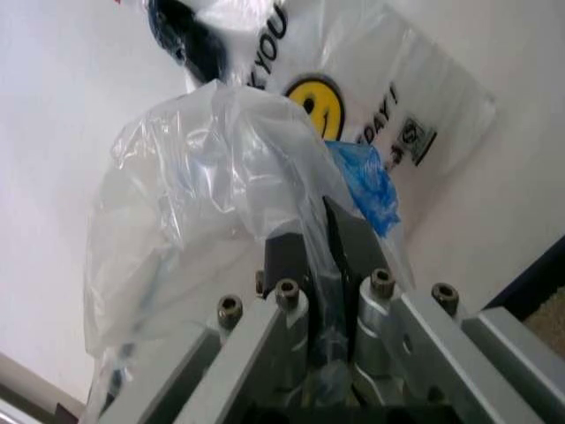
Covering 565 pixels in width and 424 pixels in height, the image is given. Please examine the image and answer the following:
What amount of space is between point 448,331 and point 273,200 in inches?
2.84

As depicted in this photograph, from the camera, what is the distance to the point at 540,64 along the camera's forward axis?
32.2 cm

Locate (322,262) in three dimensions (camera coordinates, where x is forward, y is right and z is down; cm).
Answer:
(10.7, 1.6, 1.4)

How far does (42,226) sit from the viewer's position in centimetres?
52.9

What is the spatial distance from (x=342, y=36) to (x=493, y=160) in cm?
23.3

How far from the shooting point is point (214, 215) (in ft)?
0.458

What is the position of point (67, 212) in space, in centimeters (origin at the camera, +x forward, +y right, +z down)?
(50.8, -38.2, -0.1)

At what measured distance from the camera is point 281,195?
119 millimetres

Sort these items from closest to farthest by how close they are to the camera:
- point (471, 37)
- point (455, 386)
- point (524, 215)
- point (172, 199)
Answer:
point (455, 386) → point (172, 199) → point (471, 37) → point (524, 215)

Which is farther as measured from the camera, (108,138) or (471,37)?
(108,138)

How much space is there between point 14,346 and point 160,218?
0.836 m

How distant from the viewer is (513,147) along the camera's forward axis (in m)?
0.358

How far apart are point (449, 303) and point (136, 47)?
0.429m

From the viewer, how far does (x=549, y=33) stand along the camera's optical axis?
12.25 inches

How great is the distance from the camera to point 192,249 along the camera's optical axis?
5.88 inches

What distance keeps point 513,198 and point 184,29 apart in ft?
1.496

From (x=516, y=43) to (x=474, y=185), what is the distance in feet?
0.429

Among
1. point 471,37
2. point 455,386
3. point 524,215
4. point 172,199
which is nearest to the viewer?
point 455,386

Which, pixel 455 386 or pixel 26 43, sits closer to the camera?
pixel 455 386

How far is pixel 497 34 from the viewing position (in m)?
0.317

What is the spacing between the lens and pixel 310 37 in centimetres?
32.7

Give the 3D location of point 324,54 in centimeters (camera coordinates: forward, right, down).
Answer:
(33.2, 5.1, -13.8)

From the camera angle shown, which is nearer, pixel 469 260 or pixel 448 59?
pixel 448 59
